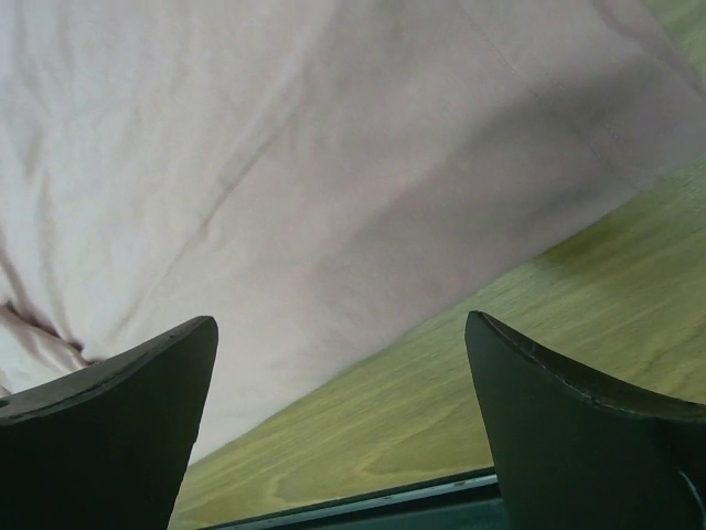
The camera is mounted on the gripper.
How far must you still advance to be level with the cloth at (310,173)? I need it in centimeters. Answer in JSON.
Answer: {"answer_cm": 7.6}
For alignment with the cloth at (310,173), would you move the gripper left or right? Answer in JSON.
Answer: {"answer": "left"}
